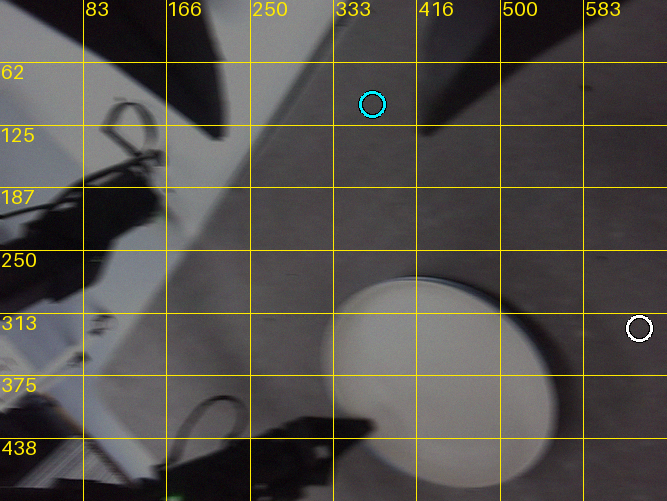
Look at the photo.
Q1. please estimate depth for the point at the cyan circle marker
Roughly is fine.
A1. 40 centimetres

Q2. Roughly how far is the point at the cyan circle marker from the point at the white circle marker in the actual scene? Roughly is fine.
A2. 26 centimetres

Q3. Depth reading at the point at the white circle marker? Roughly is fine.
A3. 38 centimetres

